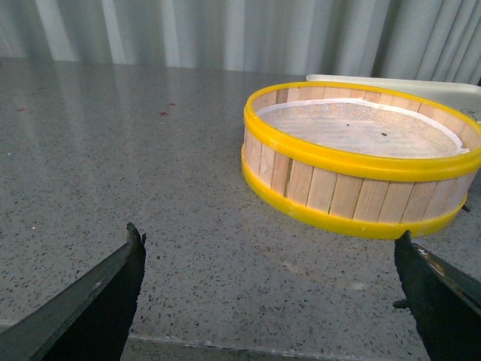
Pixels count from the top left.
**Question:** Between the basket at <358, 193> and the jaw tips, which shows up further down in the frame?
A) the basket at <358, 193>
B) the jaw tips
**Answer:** B

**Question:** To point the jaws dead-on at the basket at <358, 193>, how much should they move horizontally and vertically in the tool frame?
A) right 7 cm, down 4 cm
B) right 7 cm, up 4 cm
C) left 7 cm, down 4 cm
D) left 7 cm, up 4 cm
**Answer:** A

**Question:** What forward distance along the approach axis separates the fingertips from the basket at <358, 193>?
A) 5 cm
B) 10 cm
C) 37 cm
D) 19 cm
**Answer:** B

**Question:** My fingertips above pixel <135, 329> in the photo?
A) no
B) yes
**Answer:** B

